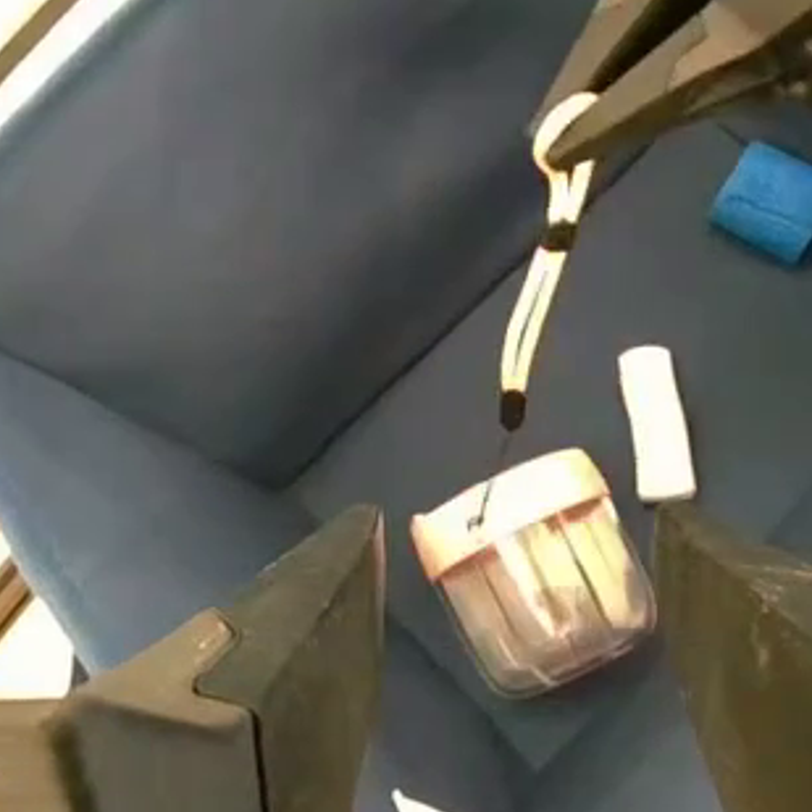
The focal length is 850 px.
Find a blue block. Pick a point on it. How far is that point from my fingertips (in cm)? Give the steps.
Where the fingertips would meet: at (529, 542), depth ≈ 11.0 cm
Blue block: at (779, 193), depth ≈ 44.2 cm
Forward = object depth - fingertip depth = 44.2 - 11.0 = 33.2 cm
Right of the fingertips ≈ 16.1 cm
Down from the fingertips ≈ -12.4 cm
Total distance = sqrt(forward^2 + right^2 + down^2) = sqrt(33.2^2 + 16.1^2 + (-12.4)^2) = 38.9 cm
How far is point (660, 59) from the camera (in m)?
0.22
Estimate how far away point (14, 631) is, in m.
0.48
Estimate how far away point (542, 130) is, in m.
0.23
